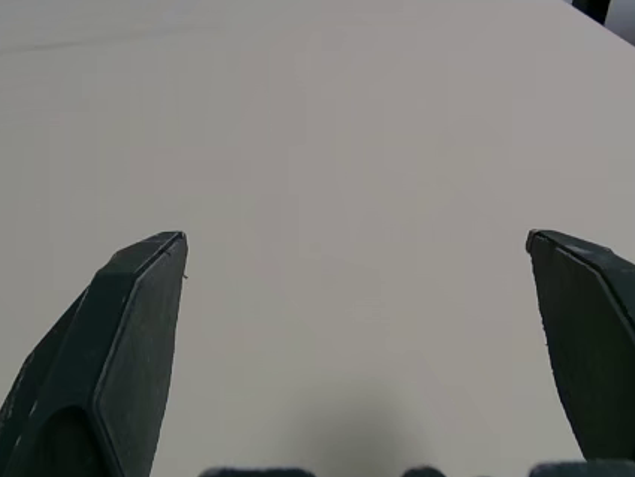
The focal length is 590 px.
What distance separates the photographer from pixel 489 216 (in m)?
0.23

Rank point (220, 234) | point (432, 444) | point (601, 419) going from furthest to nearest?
point (220, 234)
point (432, 444)
point (601, 419)

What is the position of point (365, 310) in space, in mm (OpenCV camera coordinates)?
(16, 24, 198)

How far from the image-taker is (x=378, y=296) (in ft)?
0.66

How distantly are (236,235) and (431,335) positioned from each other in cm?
8.6

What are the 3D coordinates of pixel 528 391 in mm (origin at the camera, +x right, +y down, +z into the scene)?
(61, 44, 172)

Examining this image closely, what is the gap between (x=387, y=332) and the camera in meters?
0.19

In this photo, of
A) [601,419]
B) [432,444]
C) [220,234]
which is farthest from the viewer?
[220,234]

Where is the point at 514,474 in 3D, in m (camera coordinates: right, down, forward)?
(0.051, 0.061, 0.154)

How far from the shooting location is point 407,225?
0.753ft

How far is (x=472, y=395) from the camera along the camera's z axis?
171mm

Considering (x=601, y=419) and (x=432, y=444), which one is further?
(x=432, y=444)

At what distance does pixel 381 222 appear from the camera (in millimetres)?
232

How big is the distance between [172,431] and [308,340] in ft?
0.16

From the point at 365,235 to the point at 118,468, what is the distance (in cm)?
15.2

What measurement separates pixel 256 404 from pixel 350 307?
1.84 inches

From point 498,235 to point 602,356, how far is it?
0.13 m

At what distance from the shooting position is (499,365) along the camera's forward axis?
0.586 feet

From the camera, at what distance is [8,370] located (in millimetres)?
185

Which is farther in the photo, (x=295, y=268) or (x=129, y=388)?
(x=295, y=268)

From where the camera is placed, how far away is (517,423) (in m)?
0.16

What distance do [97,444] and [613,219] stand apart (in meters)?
0.21

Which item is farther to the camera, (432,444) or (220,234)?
(220,234)
